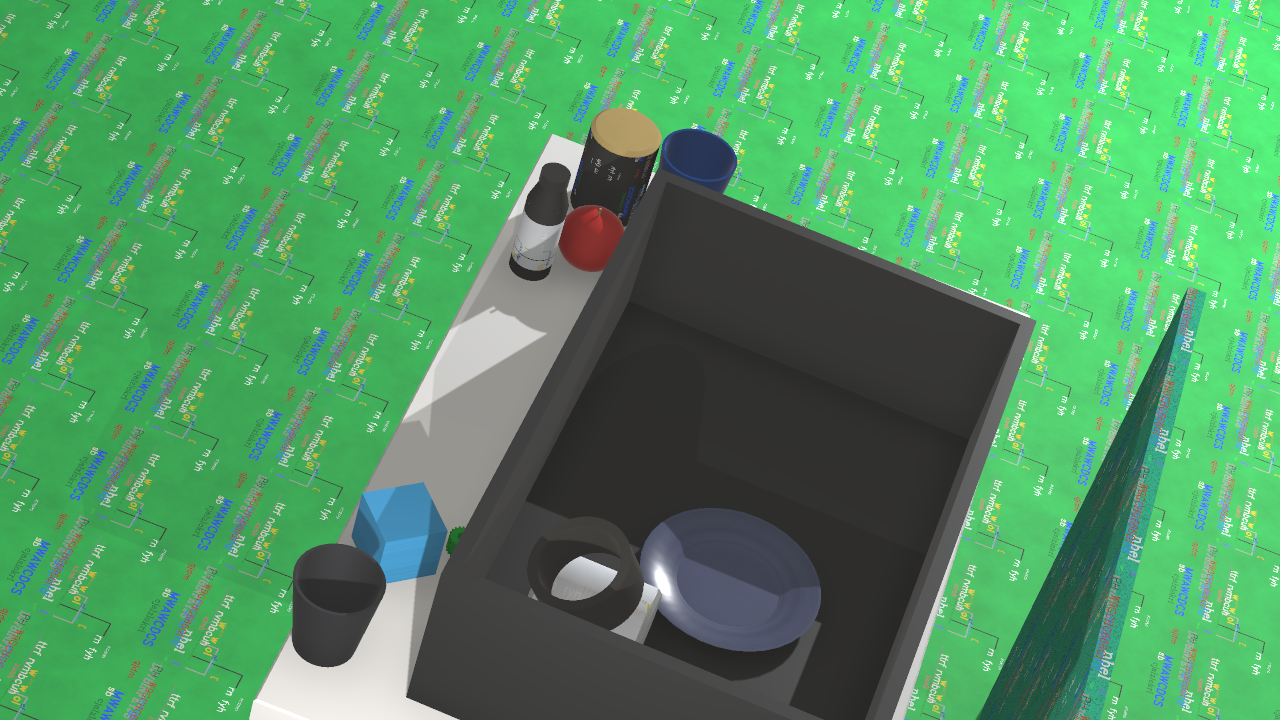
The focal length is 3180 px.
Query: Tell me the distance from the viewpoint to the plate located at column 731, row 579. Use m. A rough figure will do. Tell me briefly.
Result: 3.0 metres or so.
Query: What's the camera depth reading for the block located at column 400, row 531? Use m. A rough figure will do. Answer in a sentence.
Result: I'd say 2.9 metres.
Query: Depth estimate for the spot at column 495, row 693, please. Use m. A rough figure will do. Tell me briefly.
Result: About 2.8 metres from the camera.
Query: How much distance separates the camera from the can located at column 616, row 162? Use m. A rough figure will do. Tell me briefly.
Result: About 3.2 metres from the camera.
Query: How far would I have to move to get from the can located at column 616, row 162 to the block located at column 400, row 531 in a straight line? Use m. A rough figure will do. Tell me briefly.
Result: Around 0.5 metres.
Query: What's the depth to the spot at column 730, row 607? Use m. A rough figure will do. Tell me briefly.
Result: Roughly 3.0 metres from the viewpoint.
